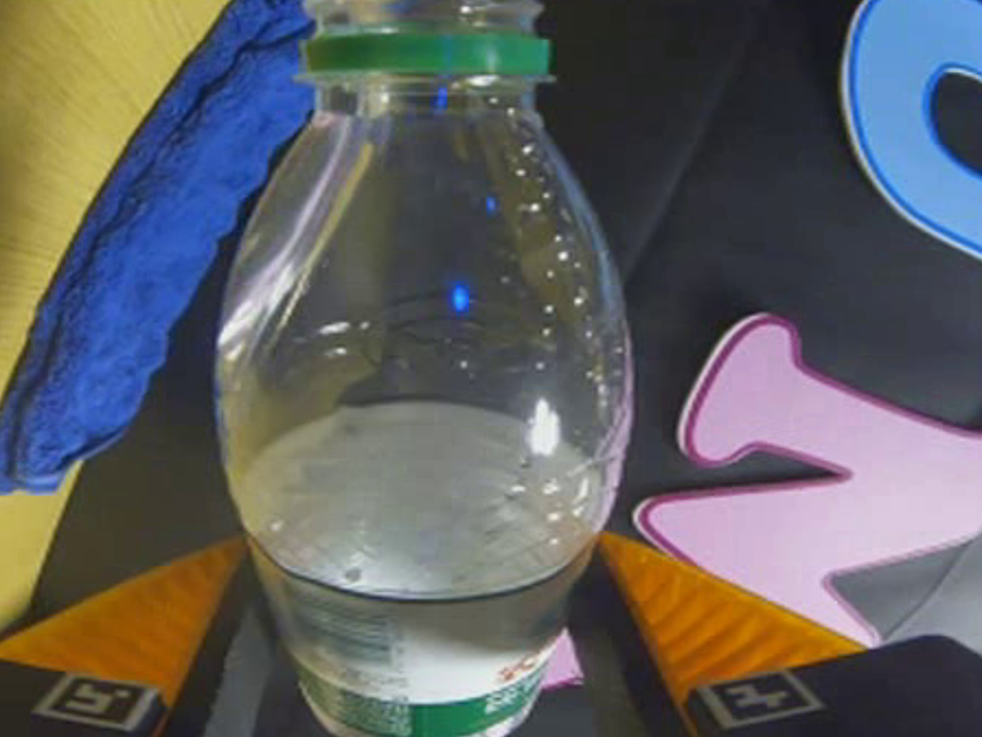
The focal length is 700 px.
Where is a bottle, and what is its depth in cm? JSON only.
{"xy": [421, 373], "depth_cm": 8.6}
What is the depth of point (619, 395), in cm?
9.7
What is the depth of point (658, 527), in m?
0.427
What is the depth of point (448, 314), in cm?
8.5
